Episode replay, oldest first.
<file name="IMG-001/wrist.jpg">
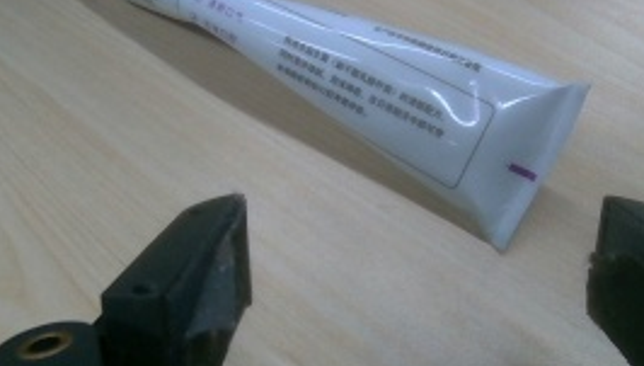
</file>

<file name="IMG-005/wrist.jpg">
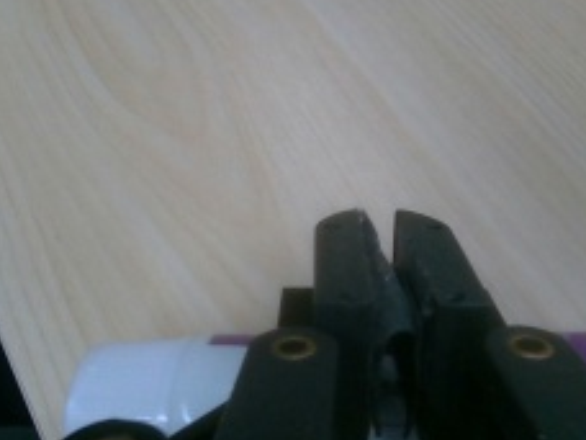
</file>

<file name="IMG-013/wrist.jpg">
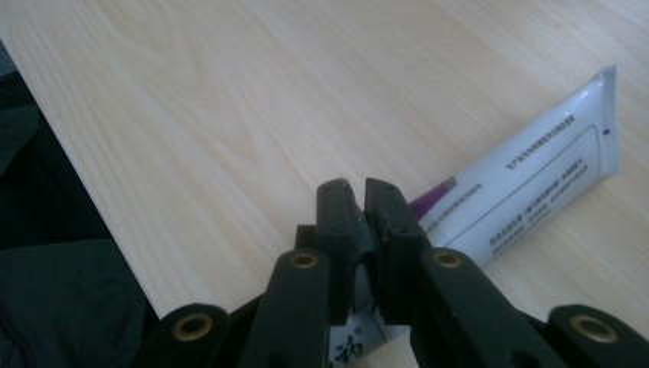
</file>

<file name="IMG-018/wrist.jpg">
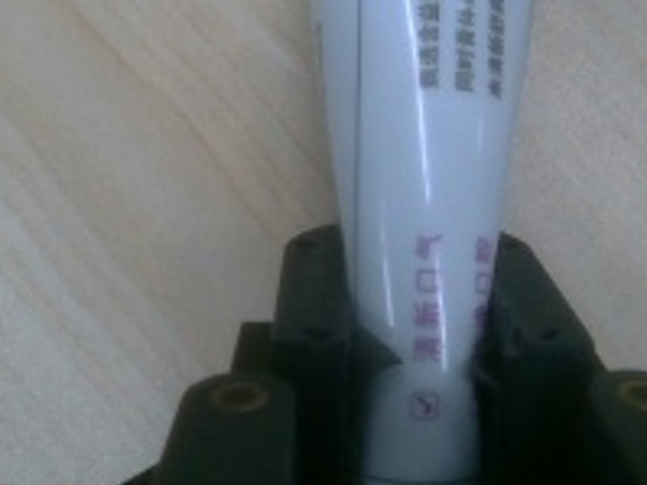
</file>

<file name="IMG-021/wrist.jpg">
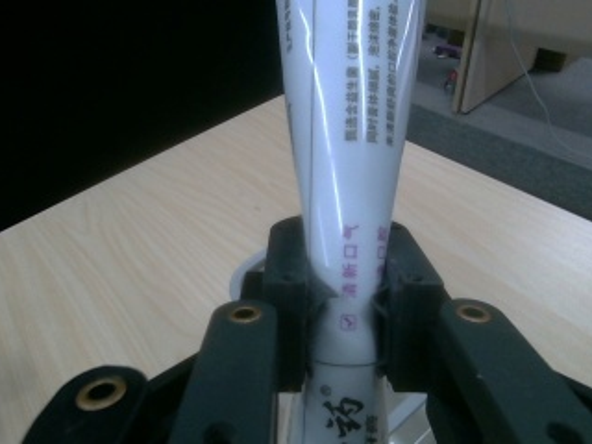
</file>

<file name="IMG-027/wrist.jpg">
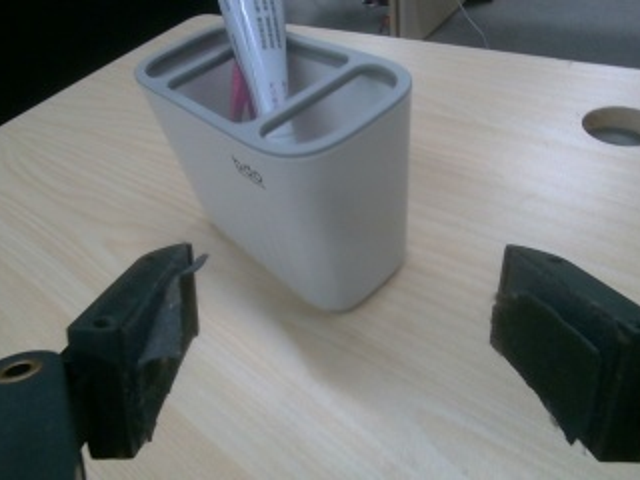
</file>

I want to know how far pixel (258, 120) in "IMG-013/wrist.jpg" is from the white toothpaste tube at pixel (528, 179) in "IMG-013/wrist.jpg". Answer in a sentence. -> I'd say 11 cm.
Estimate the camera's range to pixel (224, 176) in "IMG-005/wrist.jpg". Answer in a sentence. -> It's roughly 14 cm from the lens.
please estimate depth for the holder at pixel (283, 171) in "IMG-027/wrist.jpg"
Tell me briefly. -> Approximately 16 cm.
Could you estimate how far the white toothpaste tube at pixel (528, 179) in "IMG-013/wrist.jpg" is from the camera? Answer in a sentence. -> I'd estimate 12 cm.
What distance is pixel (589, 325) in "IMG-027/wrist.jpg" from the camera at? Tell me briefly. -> 7 cm.
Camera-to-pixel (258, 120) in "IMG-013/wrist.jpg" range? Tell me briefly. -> Maybe 15 cm.
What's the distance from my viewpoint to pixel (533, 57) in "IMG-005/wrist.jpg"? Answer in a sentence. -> I'd say 15 cm.
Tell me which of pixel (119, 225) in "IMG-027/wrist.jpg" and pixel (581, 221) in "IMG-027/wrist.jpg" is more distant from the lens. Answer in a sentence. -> That would be pixel (119, 225) in "IMG-027/wrist.jpg".
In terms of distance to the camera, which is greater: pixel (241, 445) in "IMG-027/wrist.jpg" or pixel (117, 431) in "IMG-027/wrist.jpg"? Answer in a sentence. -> Pixel (241, 445) in "IMG-027/wrist.jpg" lies farther out.
